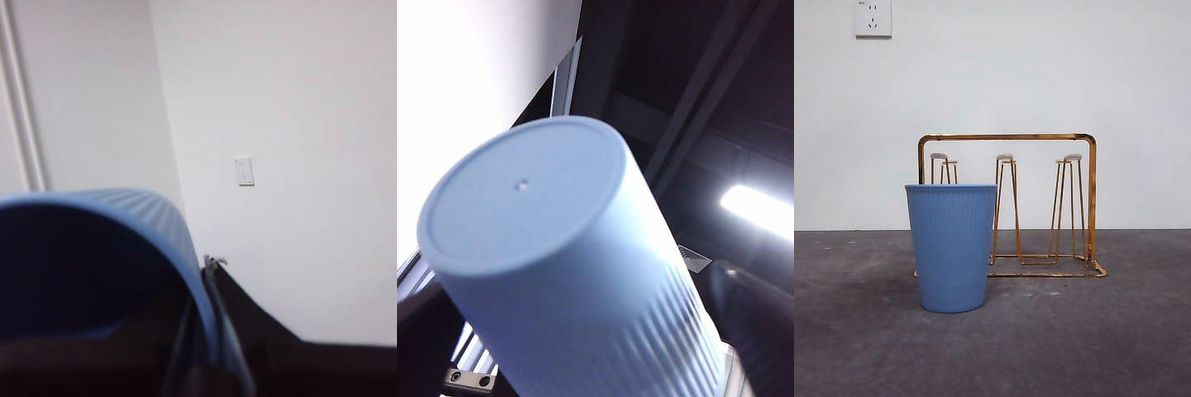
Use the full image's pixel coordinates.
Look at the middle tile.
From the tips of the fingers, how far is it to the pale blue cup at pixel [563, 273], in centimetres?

about 5.3 centimetres

